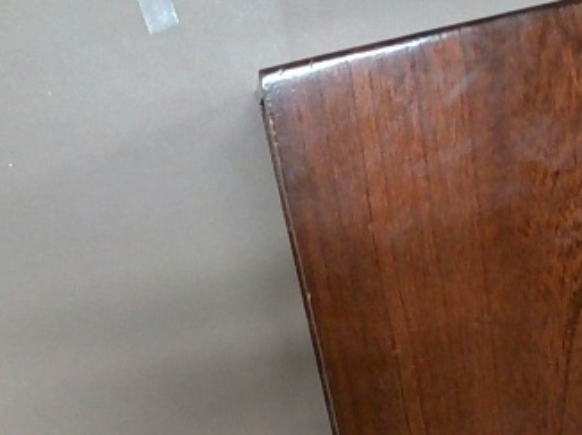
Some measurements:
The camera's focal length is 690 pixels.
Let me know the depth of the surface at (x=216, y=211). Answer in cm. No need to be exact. 55 centimetres.
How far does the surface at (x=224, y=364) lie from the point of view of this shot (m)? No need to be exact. 0.56 metres.
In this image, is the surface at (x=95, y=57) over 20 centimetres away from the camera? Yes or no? Yes.
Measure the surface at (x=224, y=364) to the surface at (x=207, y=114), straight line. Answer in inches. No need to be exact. 8 inches.
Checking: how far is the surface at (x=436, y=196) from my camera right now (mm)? 343 millimetres.
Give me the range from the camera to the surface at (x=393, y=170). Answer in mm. 340 millimetres.
